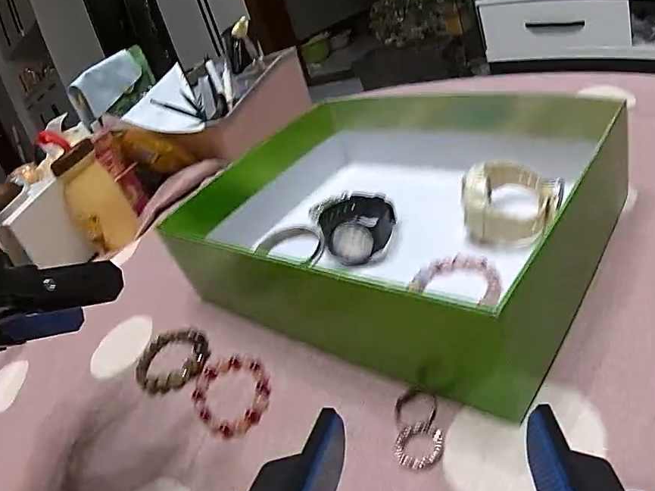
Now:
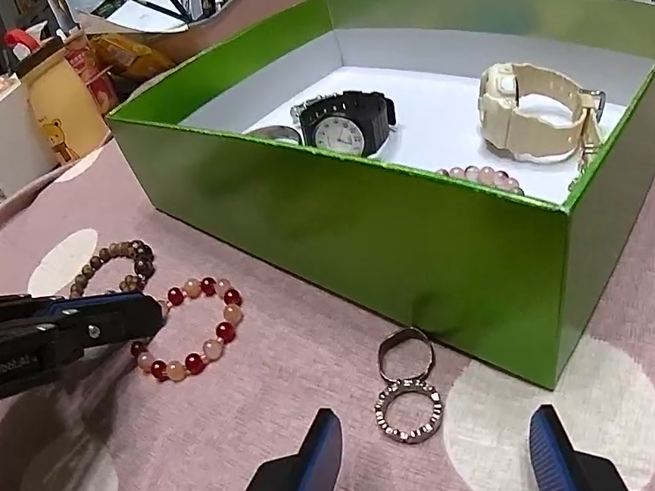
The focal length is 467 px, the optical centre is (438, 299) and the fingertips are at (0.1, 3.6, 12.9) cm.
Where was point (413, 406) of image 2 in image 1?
[422, 443]
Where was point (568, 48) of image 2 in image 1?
[532, 142]
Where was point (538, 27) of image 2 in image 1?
[506, 125]
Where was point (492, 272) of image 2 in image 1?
[474, 340]
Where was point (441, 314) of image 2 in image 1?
[440, 374]
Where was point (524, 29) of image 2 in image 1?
[495, 128]
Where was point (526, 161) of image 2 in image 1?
[501, 246]
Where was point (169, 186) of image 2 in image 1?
[212, 283]
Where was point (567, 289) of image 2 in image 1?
[528, 347]
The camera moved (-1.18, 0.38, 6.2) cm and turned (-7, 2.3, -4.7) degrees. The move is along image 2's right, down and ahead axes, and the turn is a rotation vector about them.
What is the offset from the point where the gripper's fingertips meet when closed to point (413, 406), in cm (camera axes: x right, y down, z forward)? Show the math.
In image 1: (422, 443)
Lens distortion: too large to triangulate
Depth ≈ 15.2 cm
Right of the camera = (x − centre x) × depth / focal length = (413 − 438) × 15.2 / 467 = -0.8 cm
Down from the camera = (y − centre y) × depth / focal length = (406 − 299) × 15.2 / 467 = 3.5 cm
Offset = (right, down, depth) − fingertips = (-0.8, 3.5, 15.2) − (0.1, 3.6, 12.9) = (-0.9, -0.1, 2.3) cm
Between the fingers? no
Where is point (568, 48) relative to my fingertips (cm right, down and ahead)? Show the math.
In image 1: (532, 142)
Lens distortion: too large to triangulate
Depth ≈ 24.9 cm
Right of the camera ≈ 8.0 cm
Down from the camera ≈ -15.5 cm
Offset = (right, down, depth) − fingertips = (8.0, -15.5, 24.9) − (0.1, 3.6, 12.9) = (7.9, -19.1, 12.0) cm
Between the fingers? no
